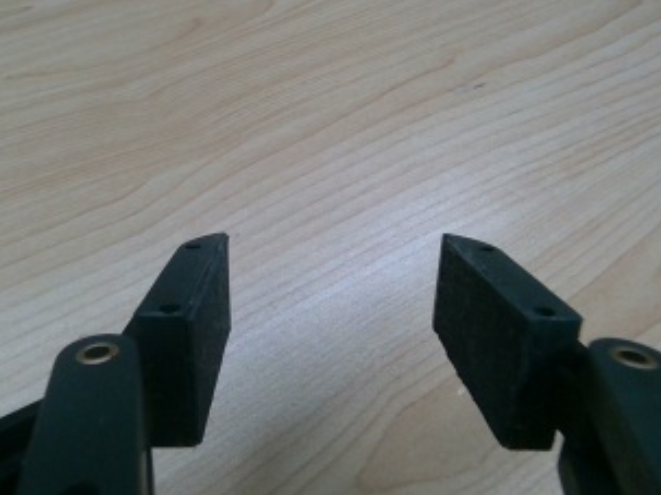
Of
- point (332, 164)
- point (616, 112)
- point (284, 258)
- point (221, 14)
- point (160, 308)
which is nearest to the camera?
point (160, 308)

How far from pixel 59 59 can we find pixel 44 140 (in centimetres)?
5.6

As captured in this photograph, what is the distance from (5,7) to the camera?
238 millimetres

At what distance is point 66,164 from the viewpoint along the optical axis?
7.12 inches

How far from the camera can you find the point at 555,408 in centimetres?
7.7

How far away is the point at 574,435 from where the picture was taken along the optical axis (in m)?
0.070

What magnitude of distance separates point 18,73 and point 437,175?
0.197 m

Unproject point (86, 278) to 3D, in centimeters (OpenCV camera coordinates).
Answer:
(-8.3, 1.0, 15.4)

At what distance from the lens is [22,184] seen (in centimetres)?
17.4

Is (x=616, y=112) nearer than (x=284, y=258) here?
No

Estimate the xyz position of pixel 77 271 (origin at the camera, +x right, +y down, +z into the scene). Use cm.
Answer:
(-8.7, 0.8, 15.5)

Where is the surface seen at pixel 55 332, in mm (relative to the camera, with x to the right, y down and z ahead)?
(-87, 27, 143)

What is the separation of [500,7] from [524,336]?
0.247 meters

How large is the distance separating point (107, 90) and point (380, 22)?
0.142 meters

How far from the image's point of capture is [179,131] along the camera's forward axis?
0.196 metres

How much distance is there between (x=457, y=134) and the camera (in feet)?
0.675

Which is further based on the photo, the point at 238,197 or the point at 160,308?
the point at 238,197

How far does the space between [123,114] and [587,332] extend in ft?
0.644

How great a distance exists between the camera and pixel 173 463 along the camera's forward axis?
0.413 ft

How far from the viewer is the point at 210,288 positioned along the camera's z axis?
0.278 feet

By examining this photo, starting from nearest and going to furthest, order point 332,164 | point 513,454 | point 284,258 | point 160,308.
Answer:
point 160,308 < point 513,454 < point 284,258 < point 332,164

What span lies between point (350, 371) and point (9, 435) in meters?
0.099

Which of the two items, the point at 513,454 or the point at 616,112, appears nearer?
the point at 513,454
